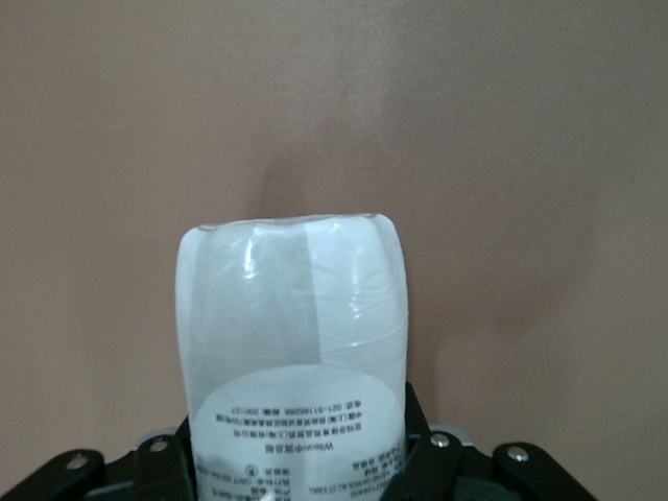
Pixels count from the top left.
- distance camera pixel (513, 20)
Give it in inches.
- I'd estimate 6.2 inches.
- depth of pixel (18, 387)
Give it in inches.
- Its depth is about 8.3 inches.
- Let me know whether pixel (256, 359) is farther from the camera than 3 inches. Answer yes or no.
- yes
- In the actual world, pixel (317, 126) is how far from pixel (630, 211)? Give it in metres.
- 0.132 metres
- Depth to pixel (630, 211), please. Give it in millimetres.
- Close to 161 millimetres.
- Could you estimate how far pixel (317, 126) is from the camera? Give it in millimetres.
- I'd say 172 millimetres.
